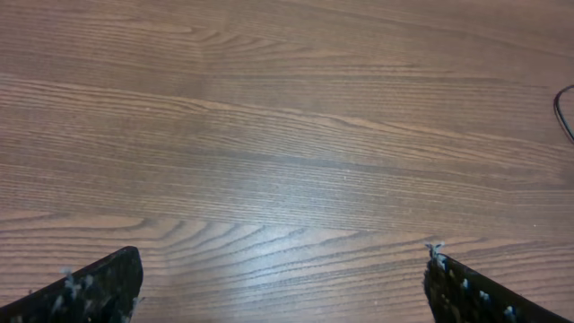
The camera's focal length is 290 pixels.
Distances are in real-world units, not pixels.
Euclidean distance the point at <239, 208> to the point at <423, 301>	25 centimeters
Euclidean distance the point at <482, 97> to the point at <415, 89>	13 centimeters
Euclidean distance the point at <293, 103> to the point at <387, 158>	15 centimeters
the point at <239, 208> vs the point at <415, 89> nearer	the point at <239, 208>
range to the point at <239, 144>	38 centimeters
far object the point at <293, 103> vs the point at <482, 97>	the point at <482, 97>
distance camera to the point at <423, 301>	35 centimeters
